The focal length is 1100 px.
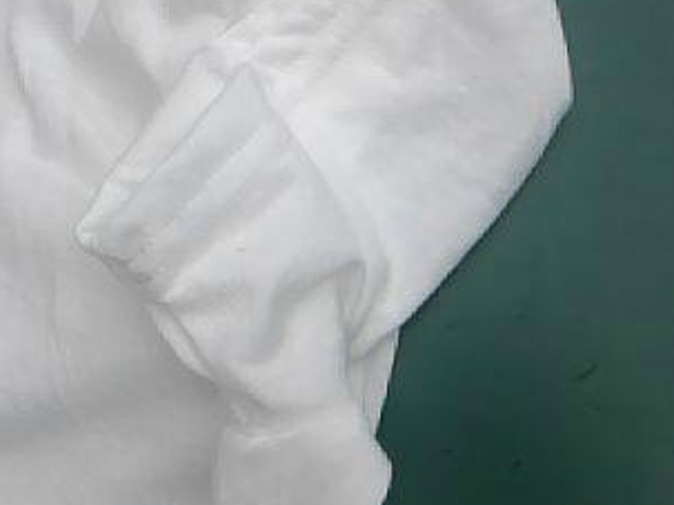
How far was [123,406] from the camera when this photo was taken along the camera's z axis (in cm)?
30.5

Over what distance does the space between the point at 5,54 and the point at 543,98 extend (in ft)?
0.499

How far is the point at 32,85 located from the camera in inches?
12.43

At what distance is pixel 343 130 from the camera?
30.7cm

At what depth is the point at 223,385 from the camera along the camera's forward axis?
0.265 metres

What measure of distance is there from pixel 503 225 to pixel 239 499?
0.104 metres

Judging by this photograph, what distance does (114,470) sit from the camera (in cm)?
30.4

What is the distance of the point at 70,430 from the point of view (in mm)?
306

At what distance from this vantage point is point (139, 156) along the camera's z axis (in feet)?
0.923

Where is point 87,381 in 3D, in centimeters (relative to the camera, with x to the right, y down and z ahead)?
(-7.0, 3.6, 30.7)

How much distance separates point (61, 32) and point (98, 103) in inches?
0.90

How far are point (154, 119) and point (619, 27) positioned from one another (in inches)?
5.07

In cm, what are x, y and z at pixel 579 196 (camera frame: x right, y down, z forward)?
(6.6, -1.5, 30.1)

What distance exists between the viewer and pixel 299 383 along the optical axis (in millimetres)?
261

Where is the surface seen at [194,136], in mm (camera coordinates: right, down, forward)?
(-36, -29, 279)

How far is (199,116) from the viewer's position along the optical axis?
0.951 feet

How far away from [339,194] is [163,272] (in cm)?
6.3

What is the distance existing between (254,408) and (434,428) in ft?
0.195
